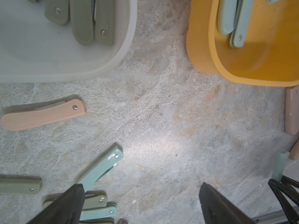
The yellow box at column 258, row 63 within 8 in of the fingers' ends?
no
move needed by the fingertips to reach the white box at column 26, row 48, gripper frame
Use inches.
left by 5.1 in, up by 3.5 in, forward by 3.7 in
